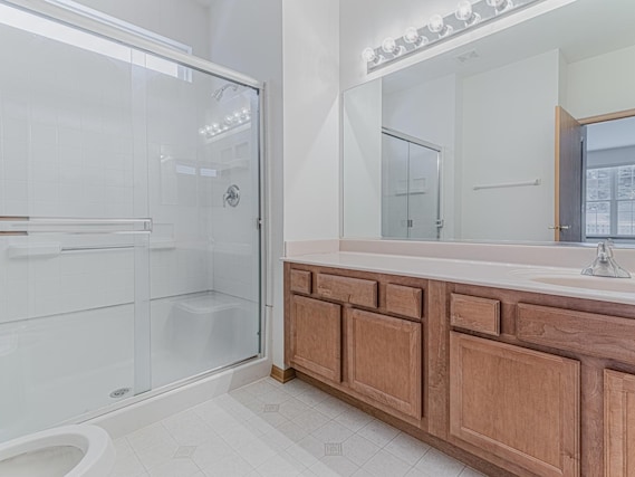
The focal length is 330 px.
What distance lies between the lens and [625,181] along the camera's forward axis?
132 cm

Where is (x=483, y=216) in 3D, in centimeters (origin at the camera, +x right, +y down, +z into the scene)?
(89, -12, 176)

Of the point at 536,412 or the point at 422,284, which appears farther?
the point at 422,284

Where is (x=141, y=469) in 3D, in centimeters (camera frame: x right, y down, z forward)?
(-71, 94, 139)

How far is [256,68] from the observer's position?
7.49ft

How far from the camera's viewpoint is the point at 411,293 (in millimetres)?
1415

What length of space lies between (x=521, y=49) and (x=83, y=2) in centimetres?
291

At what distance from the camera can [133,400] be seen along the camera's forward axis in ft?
5.61

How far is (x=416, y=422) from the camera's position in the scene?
1.43 meters

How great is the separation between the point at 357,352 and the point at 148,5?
3023 millimetres

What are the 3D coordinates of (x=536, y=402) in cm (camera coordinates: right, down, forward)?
(73, 54, 108)

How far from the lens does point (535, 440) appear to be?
1087 mm

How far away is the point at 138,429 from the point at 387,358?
4.16ft

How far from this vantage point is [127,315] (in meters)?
2.01

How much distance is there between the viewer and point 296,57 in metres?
2.15

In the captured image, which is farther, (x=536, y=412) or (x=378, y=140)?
(x=378, y=140)

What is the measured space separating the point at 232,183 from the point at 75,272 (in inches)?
43.1

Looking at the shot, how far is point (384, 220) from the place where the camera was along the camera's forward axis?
7.46ft

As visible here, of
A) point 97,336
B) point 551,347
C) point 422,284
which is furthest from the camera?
point 97,336

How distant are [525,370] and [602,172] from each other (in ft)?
3.09

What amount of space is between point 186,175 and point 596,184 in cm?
227

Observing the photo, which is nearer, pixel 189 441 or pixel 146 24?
pixel 189 441

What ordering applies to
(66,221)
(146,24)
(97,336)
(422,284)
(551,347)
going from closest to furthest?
(551,347) → (422,284) → (66,221) → (97,336) → (146,24)
